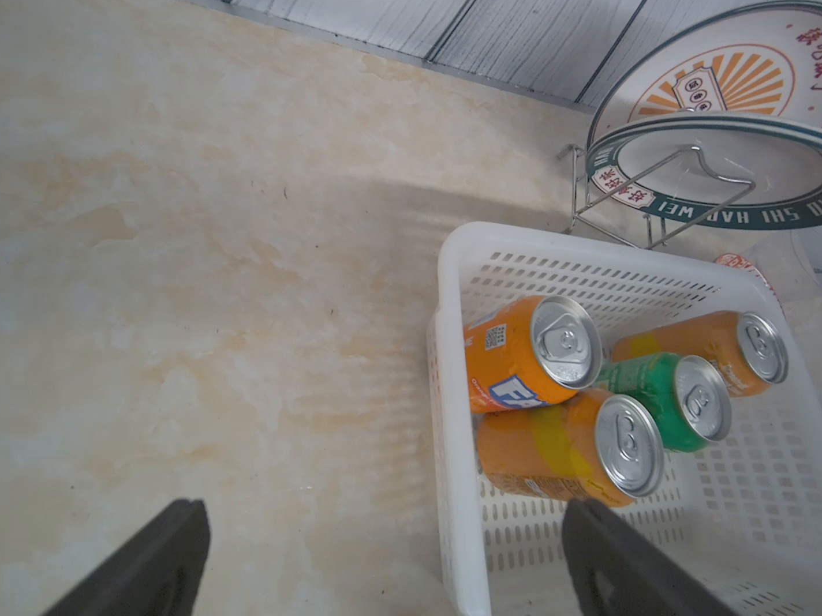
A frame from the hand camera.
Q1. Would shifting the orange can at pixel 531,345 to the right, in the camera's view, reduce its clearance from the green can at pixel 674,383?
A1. Yes.

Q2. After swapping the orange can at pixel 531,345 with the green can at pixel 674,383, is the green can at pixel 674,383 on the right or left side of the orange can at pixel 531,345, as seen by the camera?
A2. Left.

